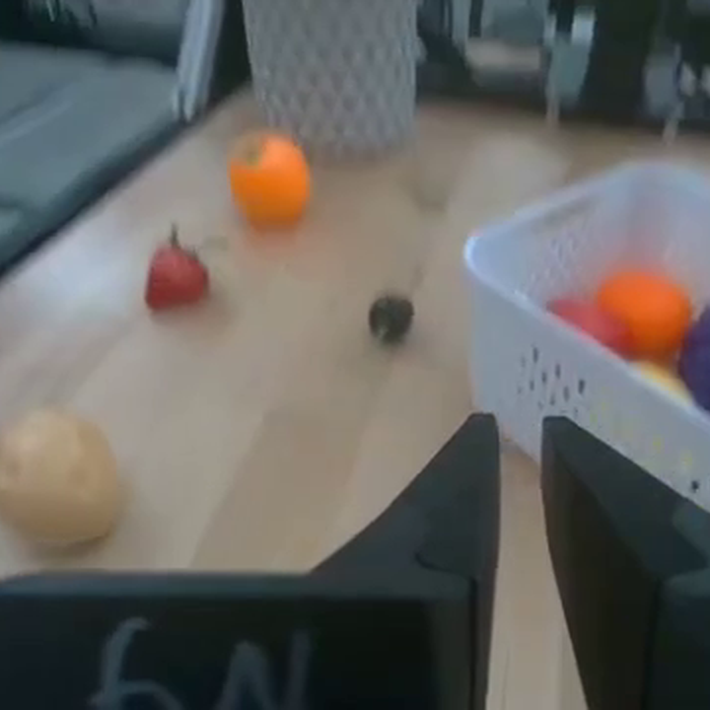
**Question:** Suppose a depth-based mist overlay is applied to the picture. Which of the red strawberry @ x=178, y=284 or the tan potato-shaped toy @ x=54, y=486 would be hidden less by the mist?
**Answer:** the tan potato-shaped toy

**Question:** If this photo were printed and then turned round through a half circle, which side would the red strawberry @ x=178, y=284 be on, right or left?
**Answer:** right

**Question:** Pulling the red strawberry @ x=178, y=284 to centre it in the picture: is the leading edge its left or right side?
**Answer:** right

